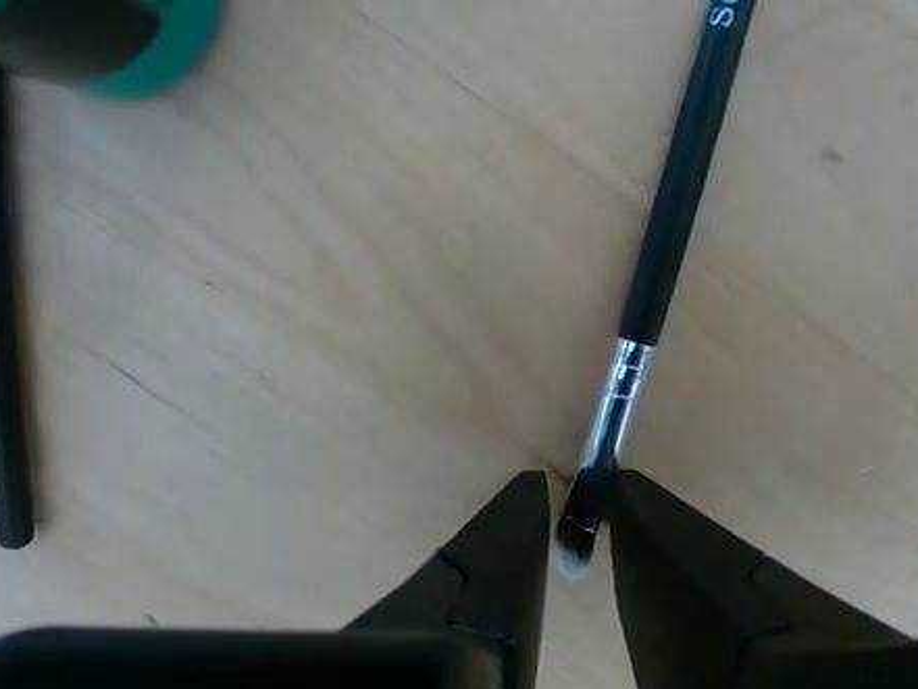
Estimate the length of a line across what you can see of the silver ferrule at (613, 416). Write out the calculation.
Actual size ~ 1.7 cm
Edges: (598, 465), (636, 345)
Size in the image = sqrt((636 - 598)**2 + (465 - 345)**2) = 126 px
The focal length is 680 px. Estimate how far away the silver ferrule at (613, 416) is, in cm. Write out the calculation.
Distance = focal length * actual size / size in the image = 680 * 1.7 / 126 = 9.2 cm
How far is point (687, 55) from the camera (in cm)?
8.0
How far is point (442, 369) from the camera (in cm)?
9.0
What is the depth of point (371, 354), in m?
0.090
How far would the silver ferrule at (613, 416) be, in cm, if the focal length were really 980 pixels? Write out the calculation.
Distance = focal length * actual size / size in the image = 980 * 1.7 / 126 = 13.2 cm
